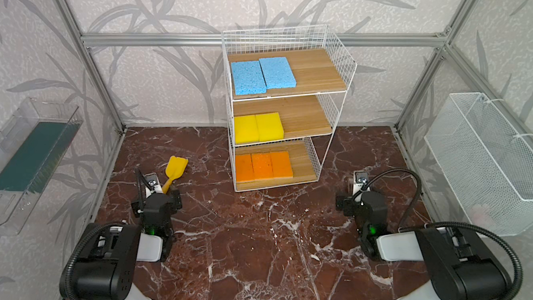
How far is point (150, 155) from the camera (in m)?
1.140
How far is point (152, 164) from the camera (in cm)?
111.4
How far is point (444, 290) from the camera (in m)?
0.477
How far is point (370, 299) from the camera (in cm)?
81.5
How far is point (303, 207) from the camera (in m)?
0.998
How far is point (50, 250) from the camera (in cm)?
85.3
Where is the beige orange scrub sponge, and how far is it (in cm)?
(248, 166), 106.8 cm
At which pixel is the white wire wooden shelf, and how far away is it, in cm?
(287, 87), 74.2 cm
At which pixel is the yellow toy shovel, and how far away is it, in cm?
(176, 167), 109.2 cm
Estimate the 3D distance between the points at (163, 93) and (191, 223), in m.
0.525
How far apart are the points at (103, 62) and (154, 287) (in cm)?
77.1
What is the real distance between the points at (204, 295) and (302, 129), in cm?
54.8
